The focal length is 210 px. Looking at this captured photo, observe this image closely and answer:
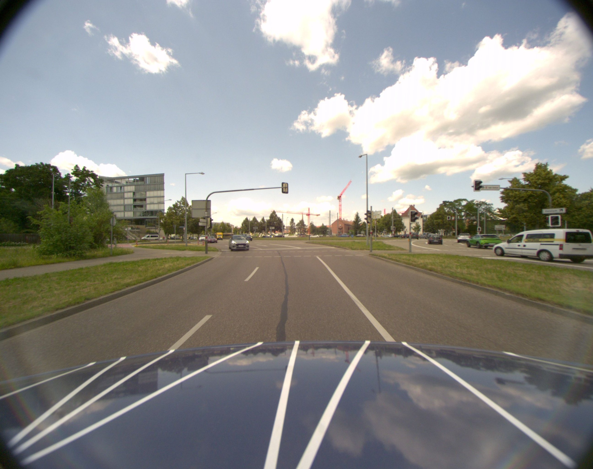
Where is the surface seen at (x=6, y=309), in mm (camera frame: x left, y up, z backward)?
(6646, -1644, -4760)

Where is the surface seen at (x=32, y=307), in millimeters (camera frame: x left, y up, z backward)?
(6119, -1636, -4805)

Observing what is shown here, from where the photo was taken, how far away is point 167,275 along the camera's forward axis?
8446 mm

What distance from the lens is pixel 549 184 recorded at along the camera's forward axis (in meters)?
24.9

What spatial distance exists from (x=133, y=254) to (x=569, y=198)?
45532 mm

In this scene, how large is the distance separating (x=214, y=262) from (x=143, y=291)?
22.3 ft

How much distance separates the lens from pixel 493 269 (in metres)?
8.03

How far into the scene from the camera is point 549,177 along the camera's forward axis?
959 inches

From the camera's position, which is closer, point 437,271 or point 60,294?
point 60,294

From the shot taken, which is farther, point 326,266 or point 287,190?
point 287,190

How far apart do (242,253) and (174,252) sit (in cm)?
699

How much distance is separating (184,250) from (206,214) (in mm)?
6970

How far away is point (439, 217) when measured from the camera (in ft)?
227

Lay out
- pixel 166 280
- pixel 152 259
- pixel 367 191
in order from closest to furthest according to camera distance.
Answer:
pixel 166 280, pixel 152 259, pixel 367 191

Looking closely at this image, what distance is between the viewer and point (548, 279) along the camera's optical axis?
617cm

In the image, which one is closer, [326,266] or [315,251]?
[326,266]

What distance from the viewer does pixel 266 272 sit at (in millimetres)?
9307

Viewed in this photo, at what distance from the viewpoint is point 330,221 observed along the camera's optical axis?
65192mm

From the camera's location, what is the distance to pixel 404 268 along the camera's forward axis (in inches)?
342

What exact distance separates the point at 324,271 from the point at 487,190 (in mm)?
18277

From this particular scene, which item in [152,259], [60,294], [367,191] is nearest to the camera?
[60,294]

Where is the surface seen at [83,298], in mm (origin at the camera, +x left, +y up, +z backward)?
(5598, -1618, -5437)

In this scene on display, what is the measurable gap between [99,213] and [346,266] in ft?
69.2
